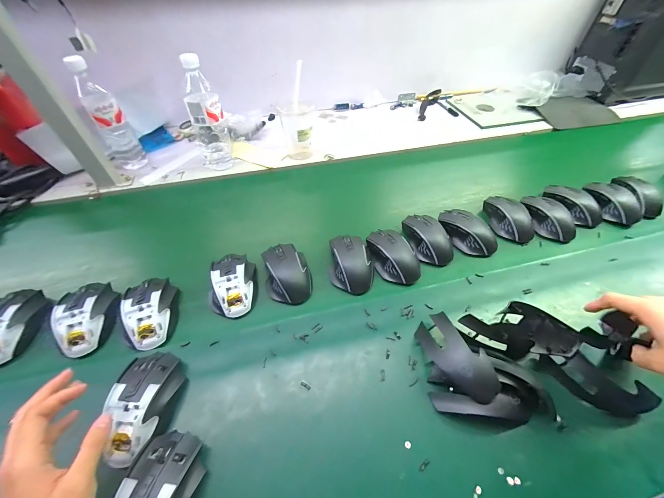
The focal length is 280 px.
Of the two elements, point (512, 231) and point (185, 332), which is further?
point (512, 231)

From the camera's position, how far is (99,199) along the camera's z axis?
0.598 metres

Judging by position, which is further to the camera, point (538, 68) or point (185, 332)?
point (538, 68)

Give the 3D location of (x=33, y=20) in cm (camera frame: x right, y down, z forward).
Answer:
(-44.5, -34.2, 41.7)

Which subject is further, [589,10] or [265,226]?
[589,10]

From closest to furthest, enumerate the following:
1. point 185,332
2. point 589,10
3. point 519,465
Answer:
point 519,465 → point 185,332 → point 589,10

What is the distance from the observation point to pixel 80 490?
229mm

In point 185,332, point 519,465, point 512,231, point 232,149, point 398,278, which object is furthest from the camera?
point 232,149

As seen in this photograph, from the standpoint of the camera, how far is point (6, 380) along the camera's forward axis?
1.275ft

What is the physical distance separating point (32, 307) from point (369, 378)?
492 millimetres

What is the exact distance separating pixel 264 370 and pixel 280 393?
3.6cm

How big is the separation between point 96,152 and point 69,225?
16.4 cm

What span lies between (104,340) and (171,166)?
0.410m

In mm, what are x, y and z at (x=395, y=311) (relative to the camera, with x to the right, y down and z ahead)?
(97, 96, 428)

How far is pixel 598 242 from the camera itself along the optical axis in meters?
0.521

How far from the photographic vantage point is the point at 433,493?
0.294 metres

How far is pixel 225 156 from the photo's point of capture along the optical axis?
26.03 inches

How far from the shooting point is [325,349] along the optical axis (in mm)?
388

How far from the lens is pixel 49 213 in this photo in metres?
0.604

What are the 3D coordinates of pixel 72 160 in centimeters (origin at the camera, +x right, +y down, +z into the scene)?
(-57.1, -19.6, 61.5)

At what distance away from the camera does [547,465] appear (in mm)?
308

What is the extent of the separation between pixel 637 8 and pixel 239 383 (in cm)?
129.0

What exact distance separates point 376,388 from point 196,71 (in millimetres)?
639
